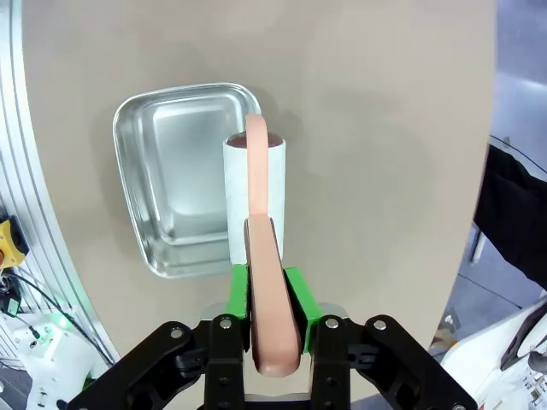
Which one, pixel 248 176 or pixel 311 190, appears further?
pixel 311 190

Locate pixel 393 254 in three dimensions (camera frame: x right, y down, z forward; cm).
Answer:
(17.3, 6.5, 42.6)

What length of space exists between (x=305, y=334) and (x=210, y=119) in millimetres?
245

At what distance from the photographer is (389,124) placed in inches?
13.32

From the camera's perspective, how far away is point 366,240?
1.325 feet

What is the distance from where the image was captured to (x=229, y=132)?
308 millimetres

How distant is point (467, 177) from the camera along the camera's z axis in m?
0.396

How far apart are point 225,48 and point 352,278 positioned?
342mm

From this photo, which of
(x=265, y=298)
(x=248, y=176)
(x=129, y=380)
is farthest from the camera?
(x=248, y=176)

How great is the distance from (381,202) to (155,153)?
27.8cm

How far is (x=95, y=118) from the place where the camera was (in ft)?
0.893

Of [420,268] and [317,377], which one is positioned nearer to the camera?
[317,377]

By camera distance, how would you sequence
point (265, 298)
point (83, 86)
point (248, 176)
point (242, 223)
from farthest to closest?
1. point (83, 86)
2. point (242, 223)
3. point (248, 176)
4. point (265, 298)

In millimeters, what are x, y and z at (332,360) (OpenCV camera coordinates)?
(18, 47, 87)

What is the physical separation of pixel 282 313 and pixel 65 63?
0.313 meters

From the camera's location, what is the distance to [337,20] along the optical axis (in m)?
0.277

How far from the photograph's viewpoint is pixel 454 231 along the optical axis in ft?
1.431

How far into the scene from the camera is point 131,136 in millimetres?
273

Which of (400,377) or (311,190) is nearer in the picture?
(400,377)

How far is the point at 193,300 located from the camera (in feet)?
1.281

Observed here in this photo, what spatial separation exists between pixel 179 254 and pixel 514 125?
188.4 centimetres

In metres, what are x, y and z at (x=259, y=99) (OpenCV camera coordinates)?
(-0.015, -0.112, 0.300)

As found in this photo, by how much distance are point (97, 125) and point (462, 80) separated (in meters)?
0.441
